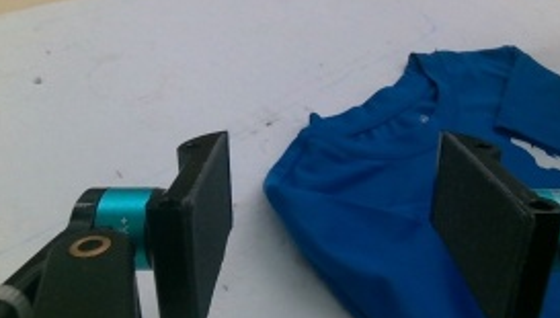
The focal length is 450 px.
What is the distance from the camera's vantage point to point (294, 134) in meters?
0.280

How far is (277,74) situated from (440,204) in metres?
0.226

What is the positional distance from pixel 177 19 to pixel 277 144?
160 millimetres

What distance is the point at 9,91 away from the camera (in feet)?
0.915

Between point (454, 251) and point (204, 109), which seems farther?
point (204, 109)

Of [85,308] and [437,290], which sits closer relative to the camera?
[85,308]

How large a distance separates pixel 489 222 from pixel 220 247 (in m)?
0.055

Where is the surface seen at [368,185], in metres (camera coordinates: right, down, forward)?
(0.050, 0.015, 0.252)

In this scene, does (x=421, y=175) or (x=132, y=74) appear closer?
(x=421, y=175)

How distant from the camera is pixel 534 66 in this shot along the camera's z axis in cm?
35.9

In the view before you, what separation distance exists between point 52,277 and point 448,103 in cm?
30.0

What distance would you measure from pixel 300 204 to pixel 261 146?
62mm

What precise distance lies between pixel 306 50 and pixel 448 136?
26.0 cm

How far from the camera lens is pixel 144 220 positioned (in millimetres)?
80

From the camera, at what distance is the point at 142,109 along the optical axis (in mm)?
281

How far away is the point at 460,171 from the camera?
0.096 metres

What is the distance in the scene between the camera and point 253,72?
12.70 inches

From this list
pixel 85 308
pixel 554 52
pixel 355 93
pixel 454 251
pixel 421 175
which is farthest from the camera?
pixel 554 52

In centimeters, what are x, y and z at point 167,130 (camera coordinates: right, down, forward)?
(-6.8, -1.7, 27.0)

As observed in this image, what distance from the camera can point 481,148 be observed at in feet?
0.317

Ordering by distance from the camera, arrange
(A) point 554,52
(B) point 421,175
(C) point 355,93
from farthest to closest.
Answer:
1. (A) point 554,52
2. (C) point 355,93
3. (B) point 421,175

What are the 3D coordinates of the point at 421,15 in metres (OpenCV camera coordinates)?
(0.136, -0.138, 0.422)

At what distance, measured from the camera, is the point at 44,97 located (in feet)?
0.913
